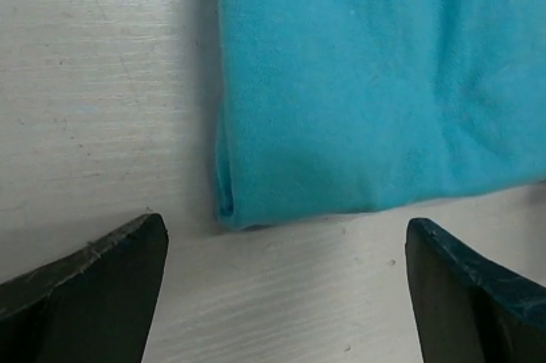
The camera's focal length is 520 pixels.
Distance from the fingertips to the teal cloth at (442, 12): 83 mm.
